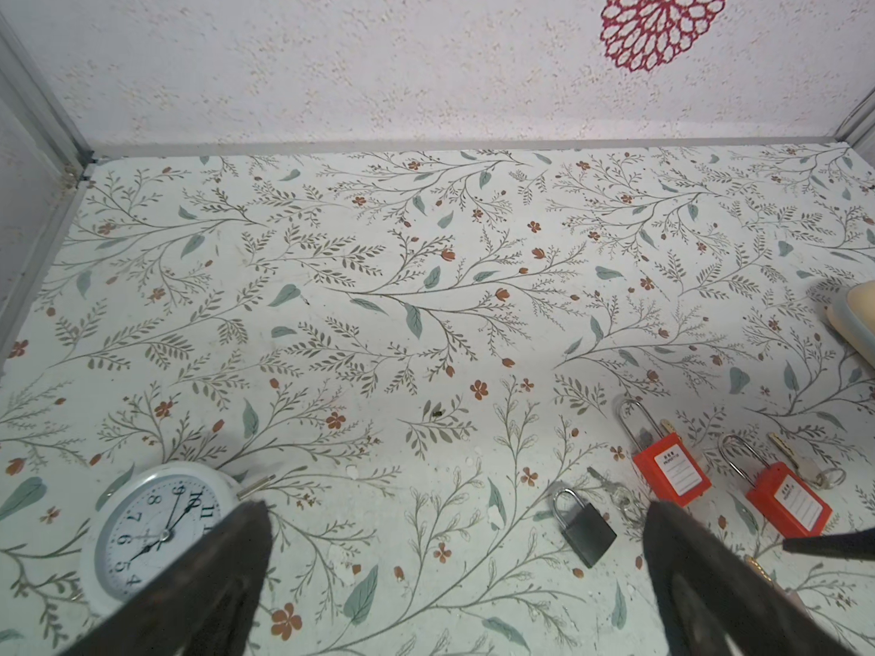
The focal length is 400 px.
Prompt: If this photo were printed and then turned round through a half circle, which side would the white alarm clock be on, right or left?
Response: Right.

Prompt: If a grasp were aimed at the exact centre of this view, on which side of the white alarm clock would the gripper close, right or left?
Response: Right.

